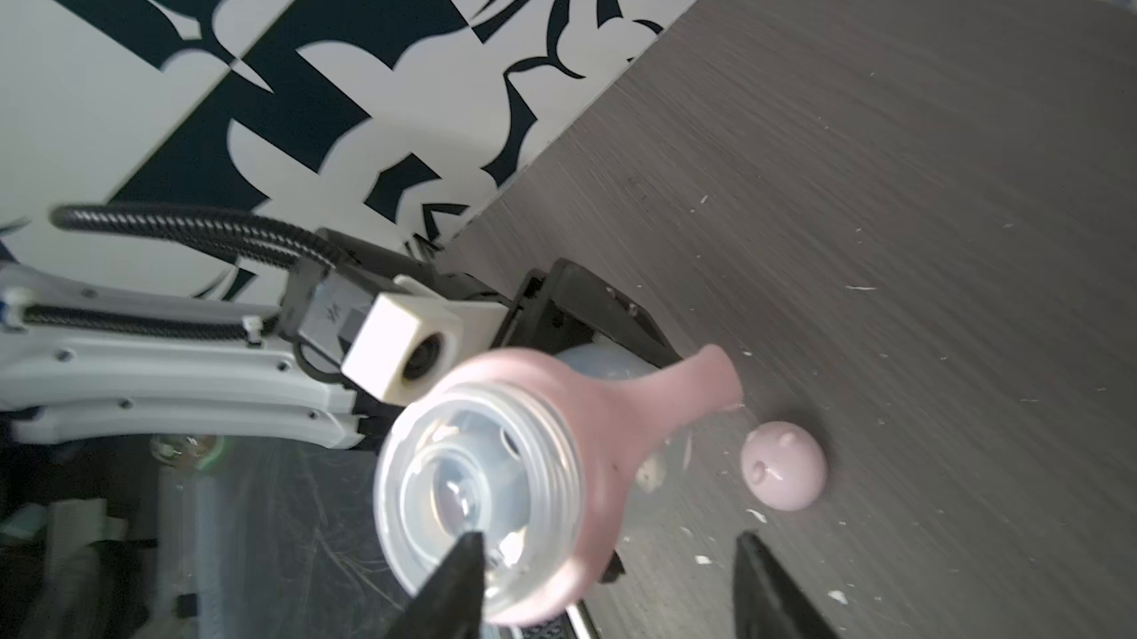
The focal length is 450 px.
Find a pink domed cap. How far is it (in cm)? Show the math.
Position in the image: (783, 461)
Edges: (750, 488), (816, 444)
Size in the image = √((816 - 750)² + (488 - 444)²) = 79 px
True size ≈ 6.1 cm
Depth = focal length × true size / size in the image = 450 × 6.1 / 79 = 34.7 cm
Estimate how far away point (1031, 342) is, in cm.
34.9
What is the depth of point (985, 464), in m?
0.336
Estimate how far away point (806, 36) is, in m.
0.540
